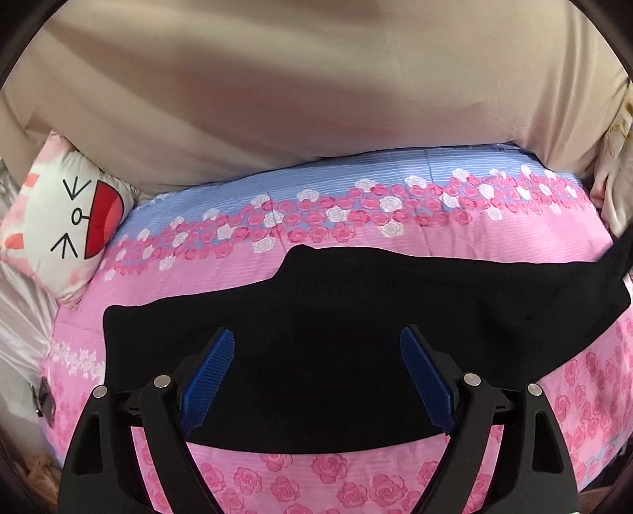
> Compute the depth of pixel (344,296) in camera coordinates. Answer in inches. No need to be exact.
I'd say 11 in.
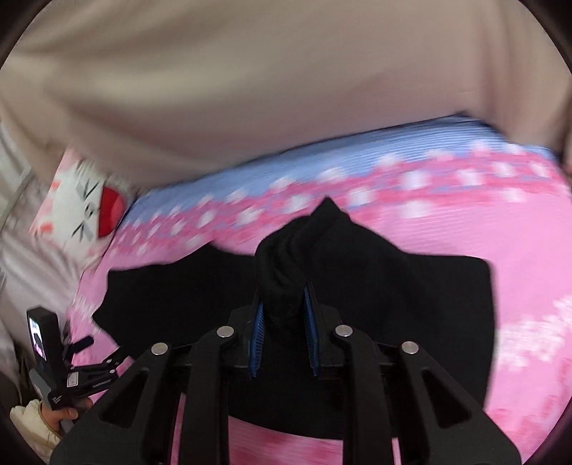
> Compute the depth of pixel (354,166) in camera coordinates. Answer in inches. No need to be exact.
I'd say 13 in.
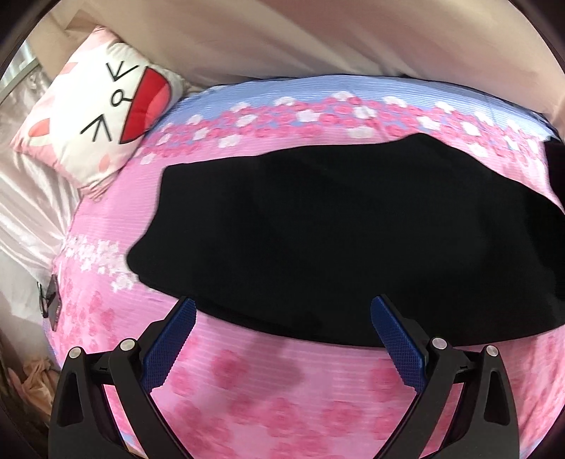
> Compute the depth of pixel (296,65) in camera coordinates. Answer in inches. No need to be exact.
I'd say 13 in.
